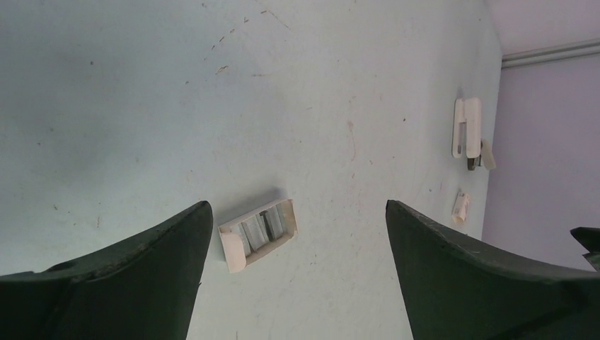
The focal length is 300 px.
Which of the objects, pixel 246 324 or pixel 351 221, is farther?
pixel 351 221

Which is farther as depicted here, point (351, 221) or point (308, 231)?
point (351, 221)

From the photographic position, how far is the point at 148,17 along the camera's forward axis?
16.7cm

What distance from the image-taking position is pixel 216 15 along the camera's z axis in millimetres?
197

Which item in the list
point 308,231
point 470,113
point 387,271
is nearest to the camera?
point 308,231

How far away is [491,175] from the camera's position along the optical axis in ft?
2.604

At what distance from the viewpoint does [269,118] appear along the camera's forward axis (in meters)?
0.234

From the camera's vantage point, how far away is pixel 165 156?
178mm

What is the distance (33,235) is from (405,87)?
15.49 inches

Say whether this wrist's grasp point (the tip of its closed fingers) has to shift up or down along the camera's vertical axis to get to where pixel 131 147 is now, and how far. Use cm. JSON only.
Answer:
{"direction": "up", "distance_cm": 3.0}

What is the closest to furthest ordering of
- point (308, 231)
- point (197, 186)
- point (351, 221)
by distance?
point (197, 186) → point (308, 231) → point (351, 221)

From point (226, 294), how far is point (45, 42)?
0.176 meters

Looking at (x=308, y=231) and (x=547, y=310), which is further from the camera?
(x=308, y=231)

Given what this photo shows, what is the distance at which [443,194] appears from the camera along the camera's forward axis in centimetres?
52.2

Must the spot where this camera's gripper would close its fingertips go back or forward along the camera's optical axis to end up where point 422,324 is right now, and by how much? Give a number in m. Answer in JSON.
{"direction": "back", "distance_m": 0.044}

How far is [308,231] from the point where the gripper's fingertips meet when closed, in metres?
0.130

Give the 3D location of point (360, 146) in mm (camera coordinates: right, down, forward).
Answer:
(63, -27, 328)

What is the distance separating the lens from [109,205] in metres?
0.158

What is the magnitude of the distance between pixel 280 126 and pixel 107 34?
126 mm

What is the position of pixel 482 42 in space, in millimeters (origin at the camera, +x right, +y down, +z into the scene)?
(392, -279, 652)

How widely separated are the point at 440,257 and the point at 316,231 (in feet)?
0.637

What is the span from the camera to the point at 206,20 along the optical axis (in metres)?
0.193

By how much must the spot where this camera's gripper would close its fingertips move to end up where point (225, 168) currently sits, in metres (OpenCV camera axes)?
(-0.050, -0.020, 0.058)

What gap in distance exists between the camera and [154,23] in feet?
0.557

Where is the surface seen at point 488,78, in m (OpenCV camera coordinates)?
(0.438, -0.216, 0.707)

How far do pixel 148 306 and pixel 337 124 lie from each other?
0.238 m

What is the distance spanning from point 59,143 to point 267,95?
5.25 inches
